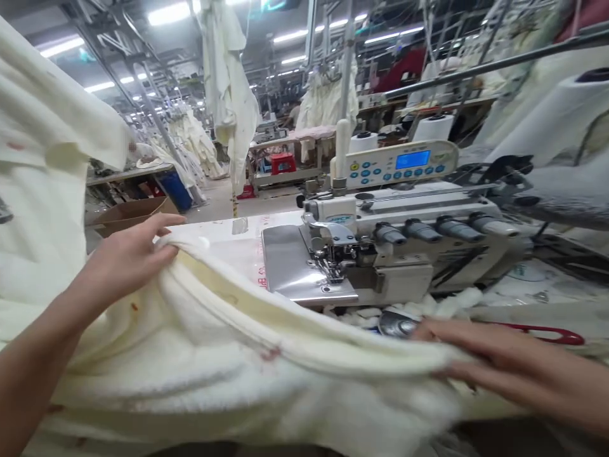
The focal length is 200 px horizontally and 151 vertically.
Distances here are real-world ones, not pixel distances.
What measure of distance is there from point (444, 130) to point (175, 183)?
2407 millimetres

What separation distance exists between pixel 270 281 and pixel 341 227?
16.1 centimetres

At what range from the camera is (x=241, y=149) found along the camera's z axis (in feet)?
3.339

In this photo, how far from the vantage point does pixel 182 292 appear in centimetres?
19.0

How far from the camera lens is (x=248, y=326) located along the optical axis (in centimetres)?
19.6

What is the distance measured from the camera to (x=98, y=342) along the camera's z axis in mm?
154

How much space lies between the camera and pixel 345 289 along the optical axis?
303 mm

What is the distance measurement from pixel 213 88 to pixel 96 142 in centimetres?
81.3

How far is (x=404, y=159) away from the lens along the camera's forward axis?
1.070 feet

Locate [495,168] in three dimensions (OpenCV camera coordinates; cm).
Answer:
(23.6, -10.6, 35.0)

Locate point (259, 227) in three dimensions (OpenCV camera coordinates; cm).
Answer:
(-14.1, -0.6, 63.1)

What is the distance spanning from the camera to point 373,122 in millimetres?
3571

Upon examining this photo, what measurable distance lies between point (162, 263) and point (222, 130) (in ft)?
3.735

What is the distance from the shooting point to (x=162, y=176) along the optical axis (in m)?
1.949

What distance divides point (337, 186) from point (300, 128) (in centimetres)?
282.2

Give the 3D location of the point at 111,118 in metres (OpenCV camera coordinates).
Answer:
(-0.370, -0.294, 0.292)

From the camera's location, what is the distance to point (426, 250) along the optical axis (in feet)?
1.110

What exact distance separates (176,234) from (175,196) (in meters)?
2.274
